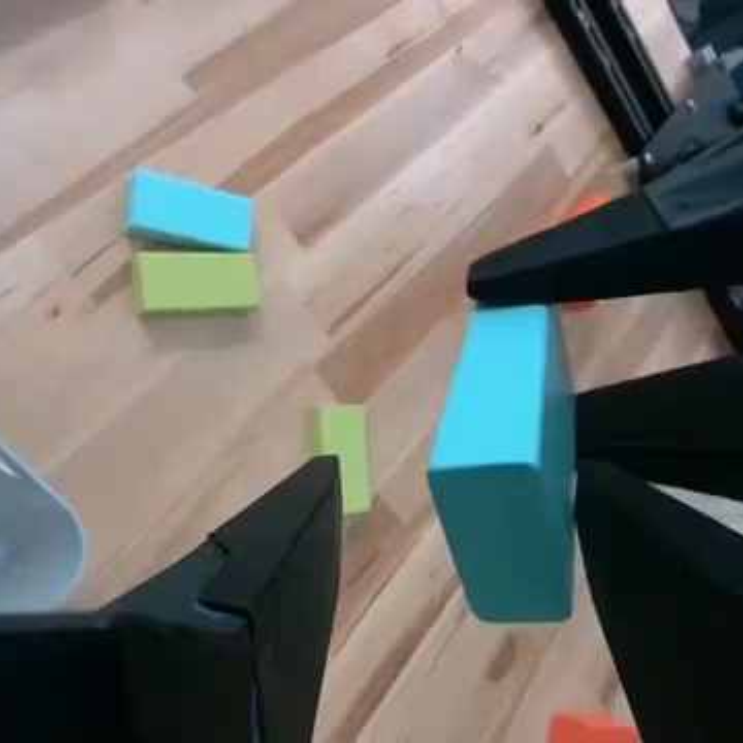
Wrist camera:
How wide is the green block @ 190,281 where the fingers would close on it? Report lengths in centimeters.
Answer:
3.1 centimeters
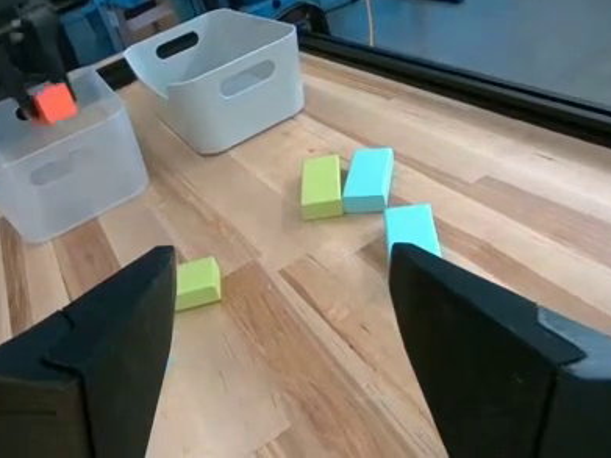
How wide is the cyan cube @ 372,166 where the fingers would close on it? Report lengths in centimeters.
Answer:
3.2 centimeters
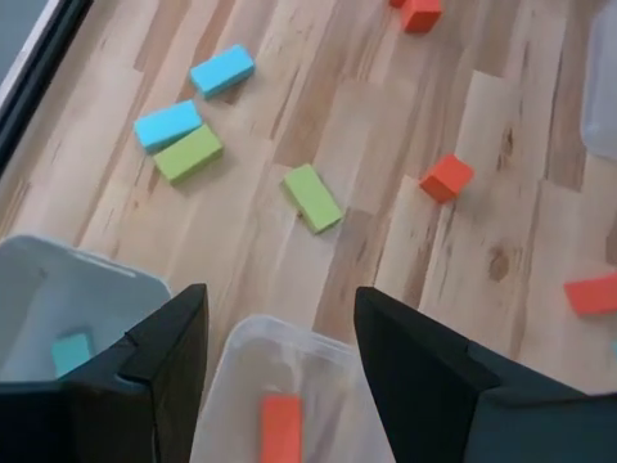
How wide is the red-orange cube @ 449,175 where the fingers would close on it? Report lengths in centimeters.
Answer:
4.1 centimeters
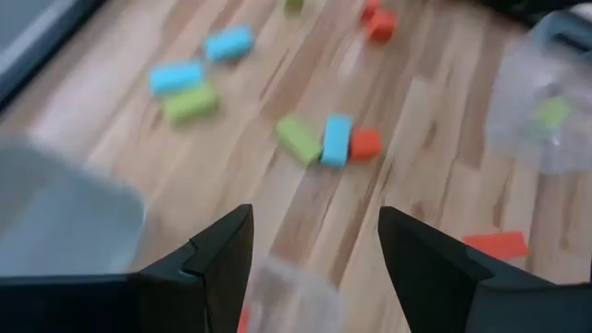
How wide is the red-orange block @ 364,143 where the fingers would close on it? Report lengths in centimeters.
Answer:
3.6 centimeters
